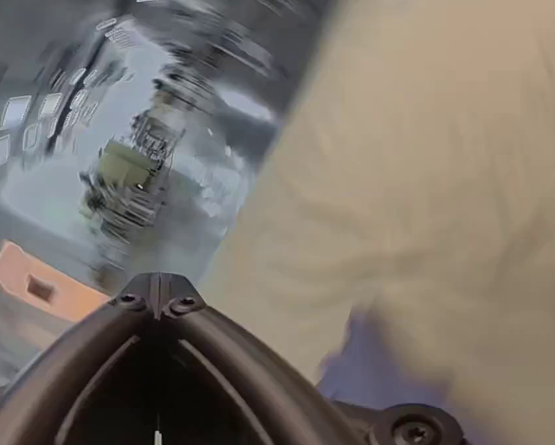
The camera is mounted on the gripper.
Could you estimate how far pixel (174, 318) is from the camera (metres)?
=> Approximately 0.089 metres.
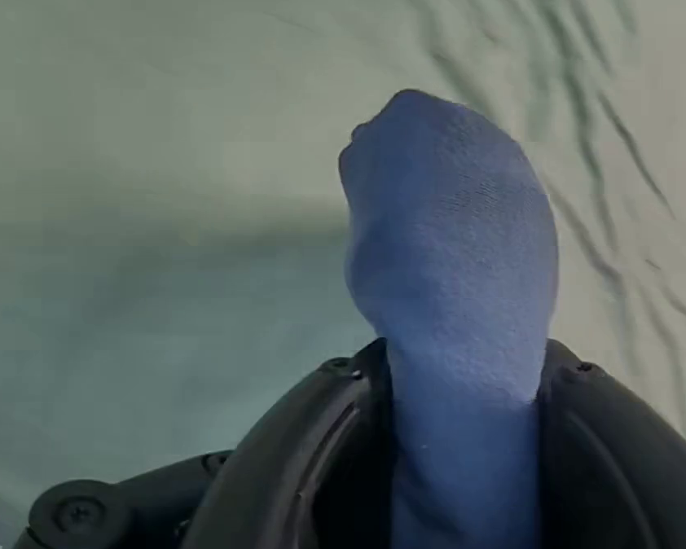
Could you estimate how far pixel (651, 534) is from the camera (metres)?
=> Approximately 0.048 metres.
